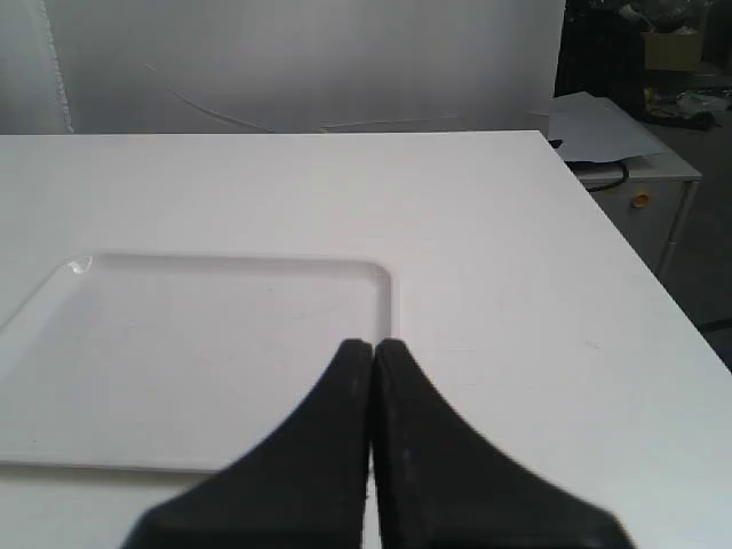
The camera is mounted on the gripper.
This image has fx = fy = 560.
side offset the tray near [196, 356] (cm; count left as positive): 10.7
fingertips to the tray near [196, 356] along approach axis (cm): 21.5
